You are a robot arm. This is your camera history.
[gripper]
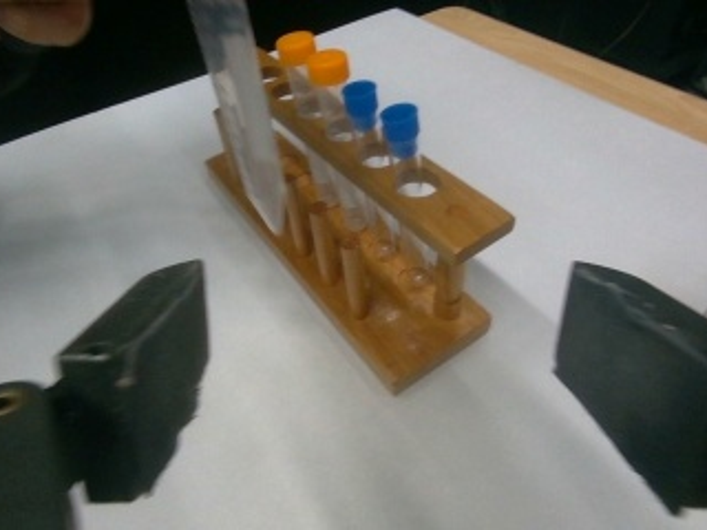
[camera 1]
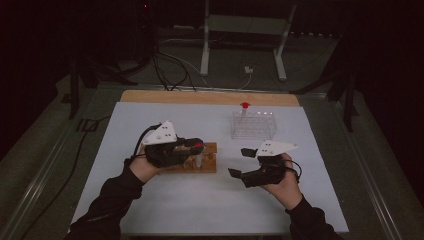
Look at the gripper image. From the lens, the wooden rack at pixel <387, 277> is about 28.3 cm away.
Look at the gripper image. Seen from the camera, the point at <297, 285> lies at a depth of 30.3 cm.
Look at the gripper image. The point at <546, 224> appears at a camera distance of 32.5 cm.
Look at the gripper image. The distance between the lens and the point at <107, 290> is 31.0 cm.
